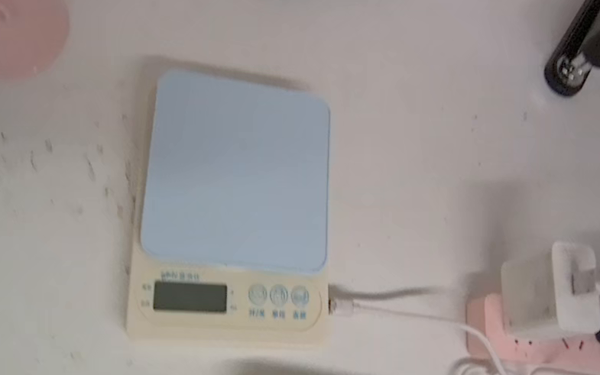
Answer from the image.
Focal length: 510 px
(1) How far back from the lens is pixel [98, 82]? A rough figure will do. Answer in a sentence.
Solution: In this image, the depth of pixel [98, 82] is roughly 381mm.
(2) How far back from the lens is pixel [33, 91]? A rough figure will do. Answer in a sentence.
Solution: In this image, the depth of pixel [33, 91] is roughly 365mm.
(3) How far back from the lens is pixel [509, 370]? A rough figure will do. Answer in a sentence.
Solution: In this image, the depth of pixel [509, 370] is roughly 375mm.
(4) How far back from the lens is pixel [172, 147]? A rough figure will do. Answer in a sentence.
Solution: In this image, the depth of pixel [172, 147] is roughly 343mm.
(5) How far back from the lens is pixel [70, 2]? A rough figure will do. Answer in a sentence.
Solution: In this image, the depth of pixel [70, 2] is roughly 396mm.
